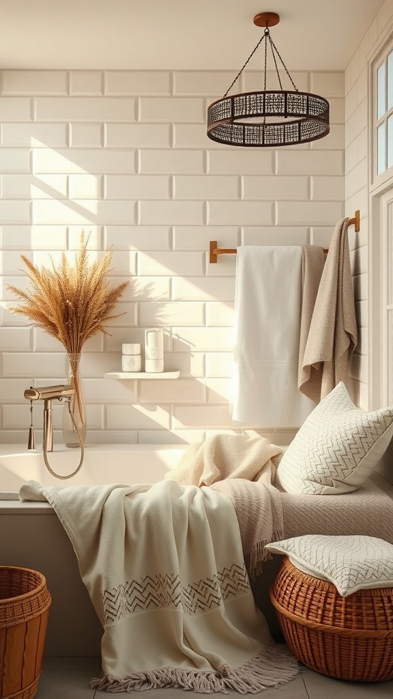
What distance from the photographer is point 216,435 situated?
309 centimetres

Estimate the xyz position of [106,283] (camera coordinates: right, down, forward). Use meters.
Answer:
(-0.46, -0.34, 3.60)

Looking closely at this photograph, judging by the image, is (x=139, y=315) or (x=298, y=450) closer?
(x=298, y=450)

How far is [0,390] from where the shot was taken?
3.65m

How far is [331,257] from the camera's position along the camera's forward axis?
3.36 metres

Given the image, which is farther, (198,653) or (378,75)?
(378,75)

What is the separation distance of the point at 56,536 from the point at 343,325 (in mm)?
1671

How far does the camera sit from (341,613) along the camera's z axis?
6.93 feet

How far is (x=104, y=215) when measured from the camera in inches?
142

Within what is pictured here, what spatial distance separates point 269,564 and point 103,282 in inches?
67.3

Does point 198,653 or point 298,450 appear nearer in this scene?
point 198,653

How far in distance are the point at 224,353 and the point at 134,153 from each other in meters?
1.12

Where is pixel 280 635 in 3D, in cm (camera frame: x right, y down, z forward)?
(30, 104, 256)

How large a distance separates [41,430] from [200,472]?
41.4 inches

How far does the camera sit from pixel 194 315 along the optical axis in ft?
11.9

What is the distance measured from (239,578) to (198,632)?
0.73 feet

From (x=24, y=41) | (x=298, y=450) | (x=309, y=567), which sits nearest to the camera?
(x=309, y=567)

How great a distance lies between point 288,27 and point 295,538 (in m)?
2.16

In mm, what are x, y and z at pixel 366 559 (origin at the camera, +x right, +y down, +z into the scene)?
(513, 635, 2139)

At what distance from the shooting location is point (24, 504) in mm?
2428

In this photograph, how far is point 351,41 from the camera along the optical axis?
10.6 ft

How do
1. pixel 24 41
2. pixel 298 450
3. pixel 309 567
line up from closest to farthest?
1. pixel 309 567
2. pixel 298 450
3. pixel 24 41

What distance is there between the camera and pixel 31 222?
3623mm
